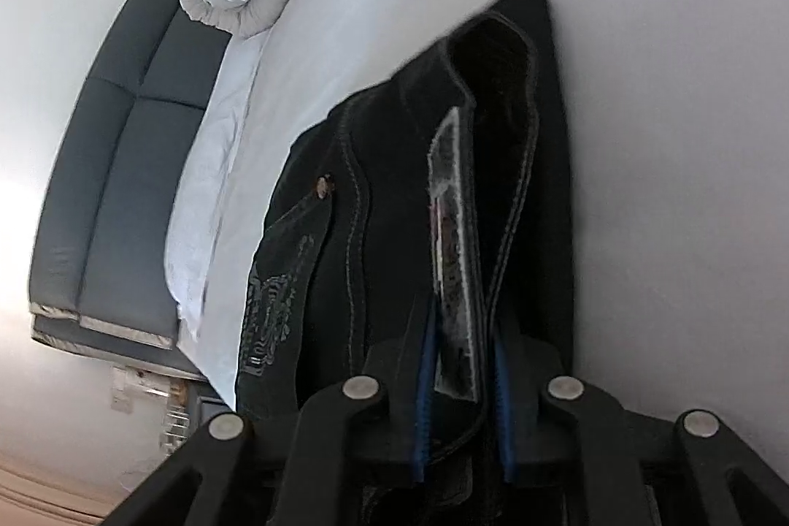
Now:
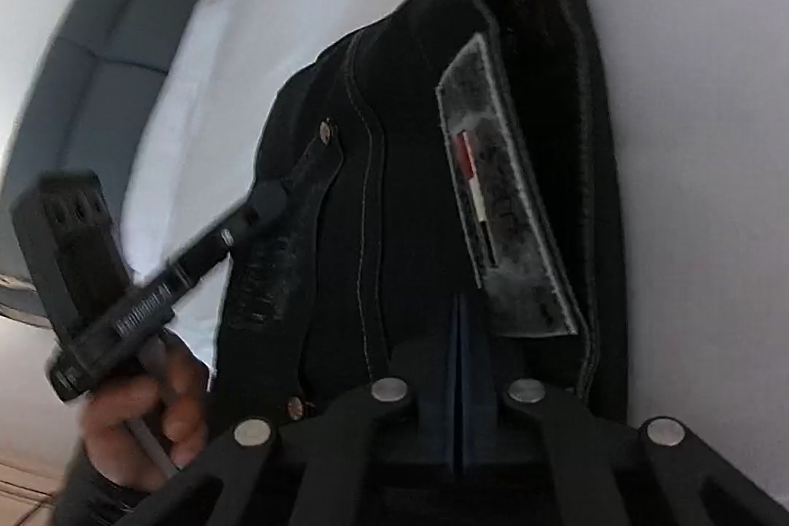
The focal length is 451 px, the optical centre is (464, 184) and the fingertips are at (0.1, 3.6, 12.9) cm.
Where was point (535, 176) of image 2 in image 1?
[478, 242]
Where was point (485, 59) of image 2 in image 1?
[455, 131]
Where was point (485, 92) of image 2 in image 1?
[451, 161]
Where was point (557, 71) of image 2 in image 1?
[515, 156]
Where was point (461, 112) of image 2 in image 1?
[438, 178]
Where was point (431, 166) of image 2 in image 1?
[411, 225]
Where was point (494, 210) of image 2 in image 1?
[446, 271]
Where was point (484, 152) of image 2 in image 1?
[446, 217]
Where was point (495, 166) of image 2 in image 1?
[451, 230]
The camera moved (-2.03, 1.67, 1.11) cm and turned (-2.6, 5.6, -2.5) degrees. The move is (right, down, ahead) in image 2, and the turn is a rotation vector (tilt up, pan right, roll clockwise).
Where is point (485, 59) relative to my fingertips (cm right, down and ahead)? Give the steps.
In image 1: (455, 131)
Lens distortion: small
Without the rotation = (455, 131) rotated by (2.6, -5.6, 2.5) degrees = (413, 108)
Disparity in x = 413 - 485 = -72 px
Pixels from centre = 413 - 464 = -51 px
Depth = (focal length * move right - pixels from centre * move ahead) / disparity = (451 * (-2.03) - (-51) * 1.11) / (-72) = (-915.53 - (-56.61)) / (-72) = -858.92 / (-72) = 11.9 cm
Right of the camera = (x - centre x) * depth / focal length = (485 - 464) * 11.9 / 451 = 0.6 cm
Down from the camera = (y - centre y) * depth / focal length = (59 - 184) * 11.9 / 451 = -3.3 cm
Offset = (right, down, depth) - fingertips = (0.6, -3.3, 11.9) - (0.1, 3.6, 12.9) = (0.5, -6.9, -1.0) cm
Would closing now pinch that exact spot? no
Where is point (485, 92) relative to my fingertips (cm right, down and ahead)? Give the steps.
In image 1: (451, 161)
Lens distortion: small
Without the rotation = (451, 161) rotated by (2.6, -5.6, 2.5) degrees = (408, 139)
Disparity in x = 408 - 485 = -77 px
Pixels from centre = 408 - 464 = -56 px
Depth = (focal length * move right - pixels from centre * move ahead) / disparity = (451 * (-2.03) - (-56) * 1.11) / (-77) = (-915.53 - (-62.16)) / (-77) = -853.37 / (-77) = 11.1 cm
Right of the camera = (x - centre x) * depth / focal length = (485 - 464) * 11.1 / 451 = 0.5 cm
Down from the camera = (y - centre y) * depth / focal length = (92 - 184) * 11.1 / 451 = -2.3 cm
Offset = (right, down, depth) - fingertips = (0.5, -2.3, 11.1) - (0.1, 3.6, 12.9) = (0.4, -5.9, -1.8) cm
Would closing now pinch that exact spot? no
